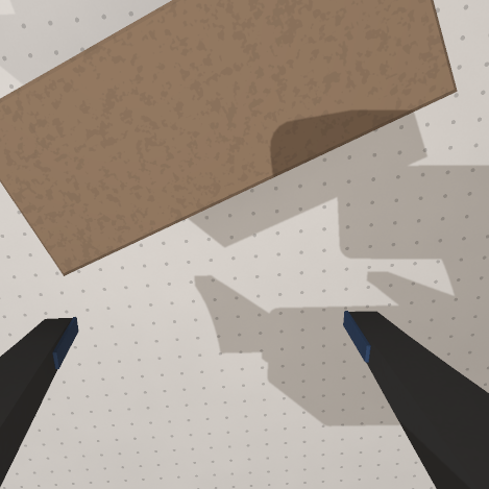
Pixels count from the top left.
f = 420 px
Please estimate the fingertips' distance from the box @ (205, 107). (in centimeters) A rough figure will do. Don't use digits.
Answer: Five centimetres.
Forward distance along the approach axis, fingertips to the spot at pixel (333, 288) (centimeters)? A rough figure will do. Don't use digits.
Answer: Nine centimetres.
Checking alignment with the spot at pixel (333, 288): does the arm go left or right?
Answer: Right.
